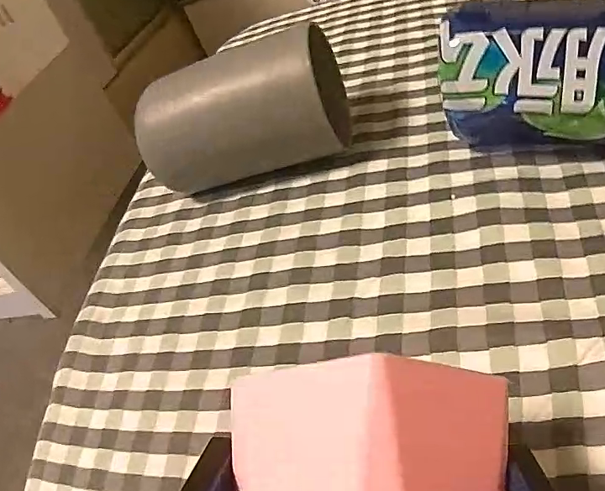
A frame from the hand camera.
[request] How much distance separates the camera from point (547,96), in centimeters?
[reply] It's 18.2cm away.
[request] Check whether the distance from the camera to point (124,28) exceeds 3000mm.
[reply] no
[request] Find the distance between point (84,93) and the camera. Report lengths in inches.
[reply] It's 52.9in away.
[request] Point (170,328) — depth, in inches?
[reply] Depth: 9.1in.
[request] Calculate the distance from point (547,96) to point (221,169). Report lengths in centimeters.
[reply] approx 15.9cm
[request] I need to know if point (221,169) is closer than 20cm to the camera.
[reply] no
